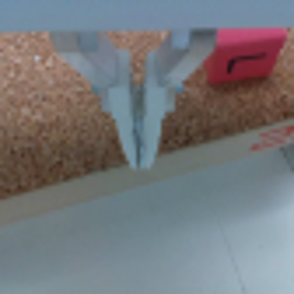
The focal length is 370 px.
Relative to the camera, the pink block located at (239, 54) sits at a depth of 0.190 meters.
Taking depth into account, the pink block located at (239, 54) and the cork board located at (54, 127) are 0.106 meters apart.
